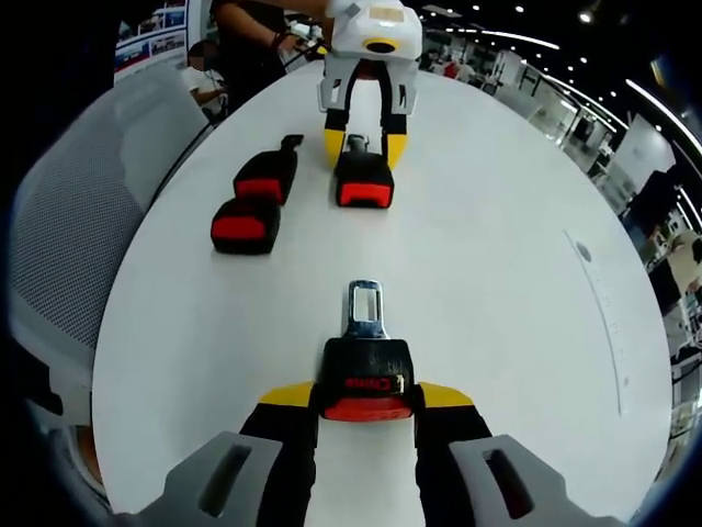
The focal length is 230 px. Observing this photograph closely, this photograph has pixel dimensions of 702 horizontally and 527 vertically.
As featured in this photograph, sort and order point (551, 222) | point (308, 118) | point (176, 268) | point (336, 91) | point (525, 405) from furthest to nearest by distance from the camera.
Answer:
point (308, 118) → point (551, 222) → point (336, 91) → point (176, 268) → point (525, 405)

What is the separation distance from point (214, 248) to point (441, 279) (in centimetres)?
19.3

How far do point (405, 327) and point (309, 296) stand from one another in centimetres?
7.0

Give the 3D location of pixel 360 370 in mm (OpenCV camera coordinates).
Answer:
(1, 49, 111)

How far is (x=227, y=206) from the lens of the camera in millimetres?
155

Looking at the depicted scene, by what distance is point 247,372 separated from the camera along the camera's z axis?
0.127 metres

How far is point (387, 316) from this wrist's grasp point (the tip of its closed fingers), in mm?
49

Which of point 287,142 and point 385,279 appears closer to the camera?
point 385,279

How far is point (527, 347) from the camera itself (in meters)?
0.156

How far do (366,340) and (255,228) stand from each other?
10.8 cm

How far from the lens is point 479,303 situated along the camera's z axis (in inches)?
6.83

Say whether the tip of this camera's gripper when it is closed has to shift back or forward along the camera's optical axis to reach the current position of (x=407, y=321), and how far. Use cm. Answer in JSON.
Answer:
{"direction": "forward", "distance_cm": 3.4}

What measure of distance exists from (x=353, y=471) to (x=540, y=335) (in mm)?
192

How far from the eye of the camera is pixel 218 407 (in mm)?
110

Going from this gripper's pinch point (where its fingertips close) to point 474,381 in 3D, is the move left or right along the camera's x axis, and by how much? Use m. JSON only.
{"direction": "right", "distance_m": 0.078}

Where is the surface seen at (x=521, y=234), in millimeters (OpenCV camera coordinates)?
(197, -47, 231)

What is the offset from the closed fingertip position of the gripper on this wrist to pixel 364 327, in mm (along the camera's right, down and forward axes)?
(0, -27, 18)

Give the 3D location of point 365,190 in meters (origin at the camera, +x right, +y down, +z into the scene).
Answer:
(0.006, -0.071, 0.193)

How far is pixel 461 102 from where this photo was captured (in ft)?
1.906

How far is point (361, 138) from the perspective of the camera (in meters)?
0.274

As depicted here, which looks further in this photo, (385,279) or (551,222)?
(551,222)

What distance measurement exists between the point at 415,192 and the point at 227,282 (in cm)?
20.3

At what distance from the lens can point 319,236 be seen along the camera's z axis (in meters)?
0.190

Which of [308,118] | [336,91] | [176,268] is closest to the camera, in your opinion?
[176,268]

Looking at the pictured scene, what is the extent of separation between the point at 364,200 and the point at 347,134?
0.173 metres

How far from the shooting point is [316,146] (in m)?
0.271

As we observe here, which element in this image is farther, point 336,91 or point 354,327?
point 336,91
